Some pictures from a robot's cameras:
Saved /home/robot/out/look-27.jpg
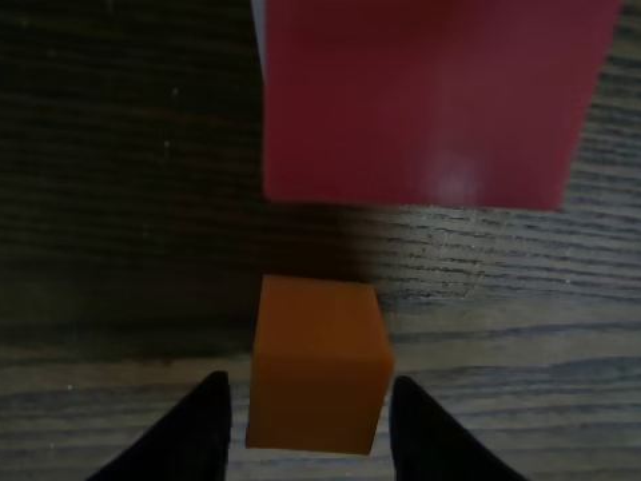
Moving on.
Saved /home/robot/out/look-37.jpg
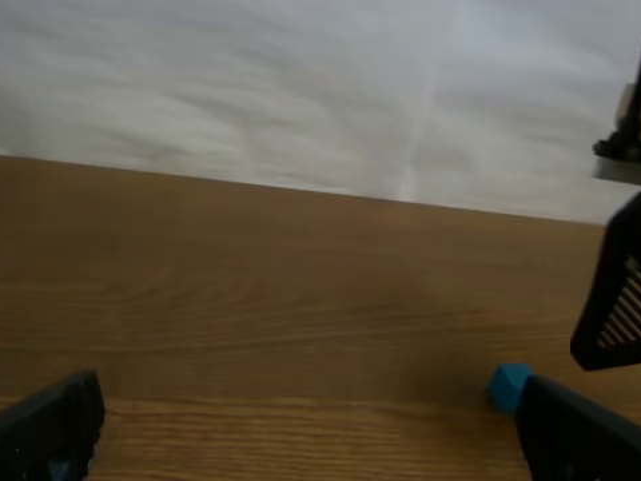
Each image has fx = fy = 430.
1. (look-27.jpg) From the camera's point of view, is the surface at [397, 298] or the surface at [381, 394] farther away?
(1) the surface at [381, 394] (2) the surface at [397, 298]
(2) the surface at [397, 298]
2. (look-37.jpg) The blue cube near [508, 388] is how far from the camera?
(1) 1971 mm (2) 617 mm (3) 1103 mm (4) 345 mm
(4) 345 mm
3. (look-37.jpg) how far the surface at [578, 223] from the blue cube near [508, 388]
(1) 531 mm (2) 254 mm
(1) 531 mm
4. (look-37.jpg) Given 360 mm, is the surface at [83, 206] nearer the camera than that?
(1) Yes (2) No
(2) No
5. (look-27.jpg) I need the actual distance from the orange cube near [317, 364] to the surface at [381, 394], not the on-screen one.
14 mm
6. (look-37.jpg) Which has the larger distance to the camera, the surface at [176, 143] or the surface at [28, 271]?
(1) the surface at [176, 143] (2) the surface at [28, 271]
(1) the surface at [176, 143]
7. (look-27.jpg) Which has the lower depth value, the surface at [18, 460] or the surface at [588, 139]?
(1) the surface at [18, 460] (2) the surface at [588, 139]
(2) the surface at [588, 139]
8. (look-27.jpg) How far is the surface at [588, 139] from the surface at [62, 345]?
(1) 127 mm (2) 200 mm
(1) 127 mm
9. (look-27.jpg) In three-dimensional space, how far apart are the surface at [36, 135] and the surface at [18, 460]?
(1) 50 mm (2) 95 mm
(2) 95 mm
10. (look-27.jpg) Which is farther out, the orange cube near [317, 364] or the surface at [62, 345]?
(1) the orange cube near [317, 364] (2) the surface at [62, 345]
(2) the surface at [62, 345]
